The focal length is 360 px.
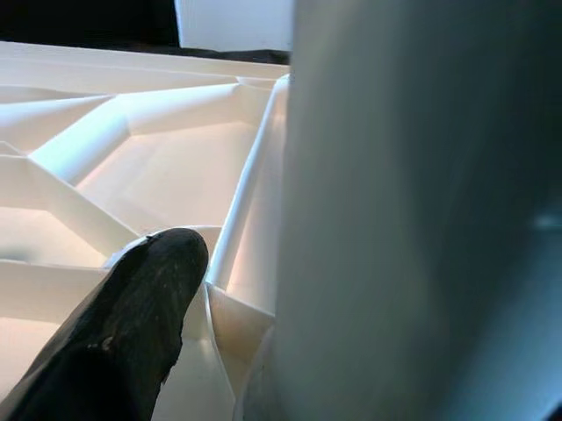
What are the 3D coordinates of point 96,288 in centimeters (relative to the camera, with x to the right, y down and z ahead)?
(-3.7, 1.6, 7.1)

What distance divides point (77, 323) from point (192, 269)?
0.096 ft

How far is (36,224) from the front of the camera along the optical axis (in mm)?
166

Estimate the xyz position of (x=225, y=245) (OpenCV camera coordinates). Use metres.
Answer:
(-0.021, 0.014, 0.134)

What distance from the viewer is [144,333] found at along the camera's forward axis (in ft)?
0.212

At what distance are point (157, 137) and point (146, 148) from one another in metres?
0.016

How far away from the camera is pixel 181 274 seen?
0.264 ft

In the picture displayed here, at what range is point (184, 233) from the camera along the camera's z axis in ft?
0.304

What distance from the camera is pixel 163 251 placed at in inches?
3.15

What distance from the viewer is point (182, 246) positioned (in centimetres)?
9.2

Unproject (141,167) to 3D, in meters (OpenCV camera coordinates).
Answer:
(-0.088, -0.025, 0.225)

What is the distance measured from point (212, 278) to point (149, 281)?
0.137 feet

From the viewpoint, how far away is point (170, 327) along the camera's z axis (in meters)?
0.076

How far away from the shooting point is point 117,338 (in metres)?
0.060

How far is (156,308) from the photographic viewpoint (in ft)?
0.219
